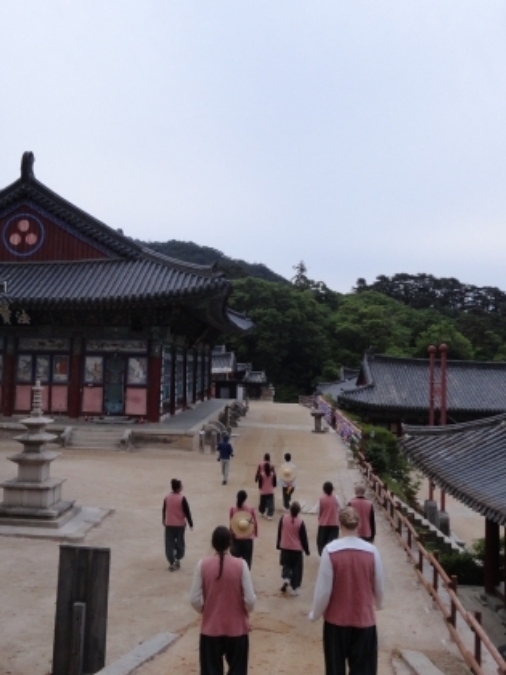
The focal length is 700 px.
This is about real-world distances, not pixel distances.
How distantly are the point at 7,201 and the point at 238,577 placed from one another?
91.9 feet

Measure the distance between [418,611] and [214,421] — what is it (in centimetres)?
2135

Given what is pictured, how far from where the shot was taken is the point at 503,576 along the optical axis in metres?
14.6

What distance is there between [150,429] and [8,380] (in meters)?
6.63

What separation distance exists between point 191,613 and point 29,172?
2448cm

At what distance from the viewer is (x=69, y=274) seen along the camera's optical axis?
94.6 ft

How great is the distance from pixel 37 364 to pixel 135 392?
13.9 ft

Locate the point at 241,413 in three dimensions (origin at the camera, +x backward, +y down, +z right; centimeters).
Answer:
(-4361, 469, -73)

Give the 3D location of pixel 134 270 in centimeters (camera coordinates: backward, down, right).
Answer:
(-2865, -275, -491)

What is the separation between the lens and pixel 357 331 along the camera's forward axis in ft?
263

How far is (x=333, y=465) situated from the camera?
953 inches

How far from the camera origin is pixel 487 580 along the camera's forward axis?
48.9ft

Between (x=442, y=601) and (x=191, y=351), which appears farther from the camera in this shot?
(x=191, y=351)

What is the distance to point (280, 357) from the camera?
76085mm

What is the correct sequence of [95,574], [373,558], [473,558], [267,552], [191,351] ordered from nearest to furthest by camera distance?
1. [373,558]
2. [95,574]
3. [267,552]
4. [473,558]
5. [191,351]

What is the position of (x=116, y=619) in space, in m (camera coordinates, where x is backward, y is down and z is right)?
(-8.92, 3.57, -1.73)

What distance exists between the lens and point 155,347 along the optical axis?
27.2 m

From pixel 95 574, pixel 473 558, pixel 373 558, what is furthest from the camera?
pixel 473 558

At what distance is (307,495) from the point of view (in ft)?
61.4

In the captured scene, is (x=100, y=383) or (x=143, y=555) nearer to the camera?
(x=143, y=555)

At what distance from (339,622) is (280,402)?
65433 mm

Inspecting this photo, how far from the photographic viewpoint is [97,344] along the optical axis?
27467mm

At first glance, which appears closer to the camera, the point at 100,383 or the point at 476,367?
the point at 100,383
